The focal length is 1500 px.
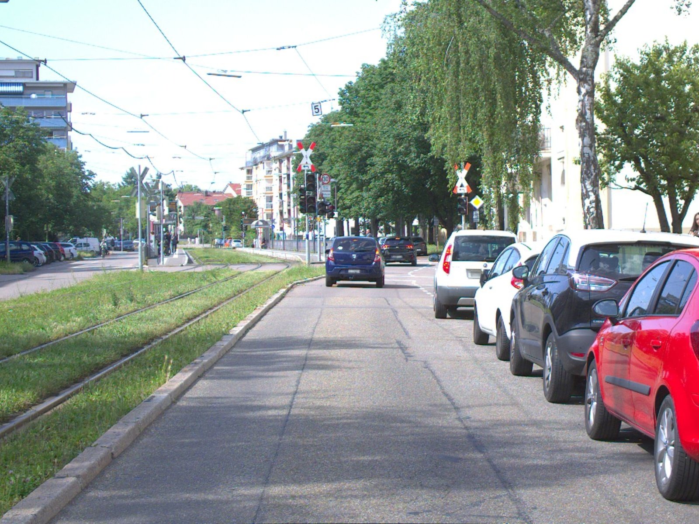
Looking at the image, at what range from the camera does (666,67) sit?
135ft

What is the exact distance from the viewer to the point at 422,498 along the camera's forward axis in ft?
28.5

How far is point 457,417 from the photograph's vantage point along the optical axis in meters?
12.6

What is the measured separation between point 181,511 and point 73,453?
2.25 m

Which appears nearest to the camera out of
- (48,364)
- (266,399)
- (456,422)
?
(456,422)

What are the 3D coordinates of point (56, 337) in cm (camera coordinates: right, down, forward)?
(-418, 107, 2139)

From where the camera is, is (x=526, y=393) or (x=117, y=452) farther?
(x=526, y=393)

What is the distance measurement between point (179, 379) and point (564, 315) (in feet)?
12.8

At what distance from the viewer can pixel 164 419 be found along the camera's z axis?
11891mm

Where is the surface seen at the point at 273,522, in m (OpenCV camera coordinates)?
(-0.40, 1.37, 7.89)

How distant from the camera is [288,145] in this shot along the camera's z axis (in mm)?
61335

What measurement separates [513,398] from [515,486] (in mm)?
4927

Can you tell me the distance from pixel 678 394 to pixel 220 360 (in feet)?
30.9

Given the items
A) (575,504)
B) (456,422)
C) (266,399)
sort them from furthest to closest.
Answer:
(266,399) > (456,422) > (575,504)

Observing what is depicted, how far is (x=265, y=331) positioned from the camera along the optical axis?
23.3m

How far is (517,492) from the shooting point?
9.03 meters

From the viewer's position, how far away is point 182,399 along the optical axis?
1327 centimetres

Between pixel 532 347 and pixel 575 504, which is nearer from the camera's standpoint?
pixel 575 504

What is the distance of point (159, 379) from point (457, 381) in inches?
121

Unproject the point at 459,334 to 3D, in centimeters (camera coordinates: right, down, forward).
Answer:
(169, 111, 2307)

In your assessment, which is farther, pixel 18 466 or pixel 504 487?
pixel 18 466

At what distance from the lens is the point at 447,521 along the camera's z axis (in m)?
8.13

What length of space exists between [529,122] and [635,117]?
10.8ft
